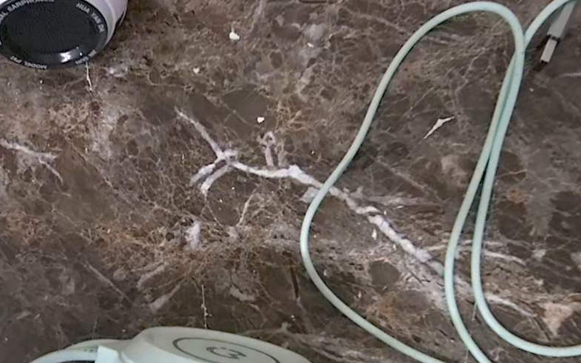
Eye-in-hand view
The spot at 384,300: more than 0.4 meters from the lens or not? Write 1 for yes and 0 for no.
0
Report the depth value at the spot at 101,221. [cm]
31.0 centimeters
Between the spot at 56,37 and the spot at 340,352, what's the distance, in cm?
23.6 centimeters
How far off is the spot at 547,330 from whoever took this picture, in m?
0.259 meters
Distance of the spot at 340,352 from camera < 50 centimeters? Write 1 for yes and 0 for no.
1
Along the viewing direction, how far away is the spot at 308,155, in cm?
30.2 centimeters
